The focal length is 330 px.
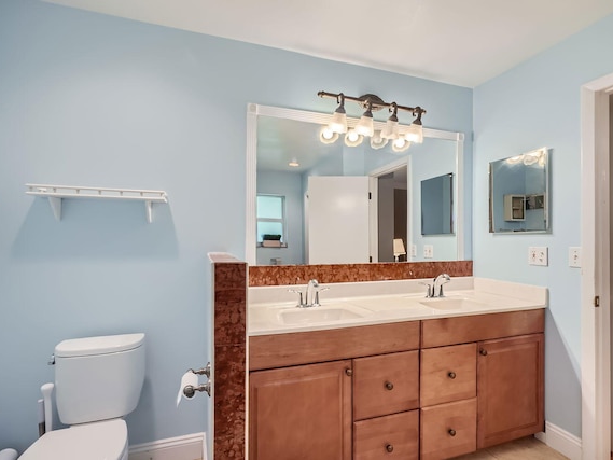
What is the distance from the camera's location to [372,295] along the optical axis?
7.04 ft

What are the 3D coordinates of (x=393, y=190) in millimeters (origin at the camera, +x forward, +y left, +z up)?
(2261, -594, 270)

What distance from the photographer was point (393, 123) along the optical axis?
2.14 meters

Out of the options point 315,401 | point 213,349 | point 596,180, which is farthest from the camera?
point 596,180

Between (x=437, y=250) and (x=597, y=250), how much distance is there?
2.86ft

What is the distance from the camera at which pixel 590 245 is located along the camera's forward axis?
172 centimetres

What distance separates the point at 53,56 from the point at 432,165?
2.29m

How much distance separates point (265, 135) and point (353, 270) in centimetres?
100

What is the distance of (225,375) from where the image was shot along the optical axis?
99 centimetres

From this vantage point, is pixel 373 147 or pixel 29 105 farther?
pixel 373 147

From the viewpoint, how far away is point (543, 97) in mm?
1973

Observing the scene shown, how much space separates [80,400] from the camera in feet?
4.97

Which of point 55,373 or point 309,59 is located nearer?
point 55,373

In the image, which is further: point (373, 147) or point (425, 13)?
point (373, 147)

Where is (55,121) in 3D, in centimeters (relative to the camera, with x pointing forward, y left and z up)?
(166, 123, 53)

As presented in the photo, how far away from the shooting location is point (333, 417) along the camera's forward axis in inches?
58.1

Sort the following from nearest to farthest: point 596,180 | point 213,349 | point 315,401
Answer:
point 213,349
point 315,401
point 596,180

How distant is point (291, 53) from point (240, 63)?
32 cm

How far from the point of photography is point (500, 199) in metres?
2.23

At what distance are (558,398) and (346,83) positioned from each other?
2.25m

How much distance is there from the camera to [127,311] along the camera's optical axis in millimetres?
1749

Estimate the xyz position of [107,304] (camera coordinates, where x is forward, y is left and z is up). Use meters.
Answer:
(1.72, 1.01, -0.38)

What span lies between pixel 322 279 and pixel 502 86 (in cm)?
177
